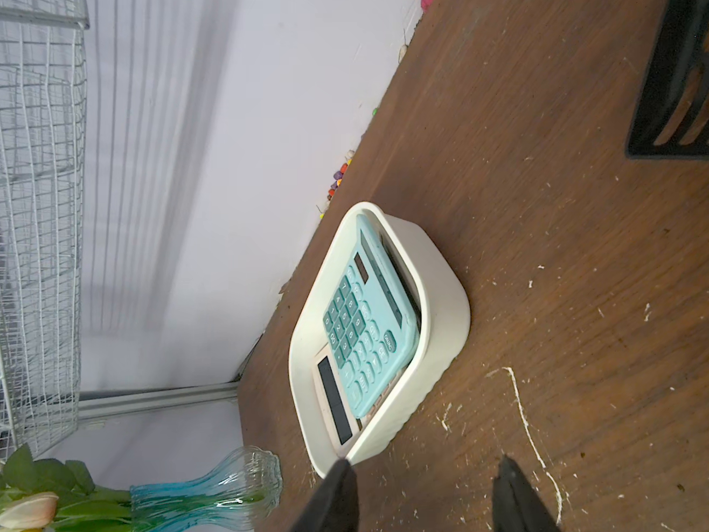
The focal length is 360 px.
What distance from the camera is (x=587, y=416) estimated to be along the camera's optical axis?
20.7cm

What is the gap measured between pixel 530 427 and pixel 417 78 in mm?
329

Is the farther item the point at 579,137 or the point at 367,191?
the point at 367,191

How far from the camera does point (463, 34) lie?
1.081ft

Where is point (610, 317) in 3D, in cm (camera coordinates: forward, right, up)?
(20.0, 15.9, -3.0)

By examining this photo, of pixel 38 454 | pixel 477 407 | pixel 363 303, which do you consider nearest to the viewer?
pixel 477 407

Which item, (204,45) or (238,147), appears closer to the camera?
(204,45)

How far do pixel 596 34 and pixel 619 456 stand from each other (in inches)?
10.02

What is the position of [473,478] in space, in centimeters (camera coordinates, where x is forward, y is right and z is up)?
(28.1, 9.8, -16.3)

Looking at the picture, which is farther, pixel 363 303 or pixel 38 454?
pixel 38 454

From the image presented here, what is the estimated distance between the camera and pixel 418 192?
36.8 centimetres

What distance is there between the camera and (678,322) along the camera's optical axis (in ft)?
0.556

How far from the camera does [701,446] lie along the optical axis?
0.157 metres

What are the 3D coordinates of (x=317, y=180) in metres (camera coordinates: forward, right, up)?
(0.541, -0.047, 0.114)

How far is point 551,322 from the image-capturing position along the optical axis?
0.232 m

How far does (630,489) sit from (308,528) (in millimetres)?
214

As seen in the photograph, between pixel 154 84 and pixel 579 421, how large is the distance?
0.491m

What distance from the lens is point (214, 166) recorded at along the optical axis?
503mm

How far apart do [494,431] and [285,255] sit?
450 mm

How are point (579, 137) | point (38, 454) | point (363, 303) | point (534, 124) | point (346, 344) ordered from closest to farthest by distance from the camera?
1. point (579, 137)
2. point (534, 124)
3. point (363, 303)
4. point (346, 344)
5. point (38, 454)

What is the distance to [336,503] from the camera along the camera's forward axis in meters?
0.083

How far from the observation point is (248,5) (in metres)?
0.385

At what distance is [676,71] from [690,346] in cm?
14.1
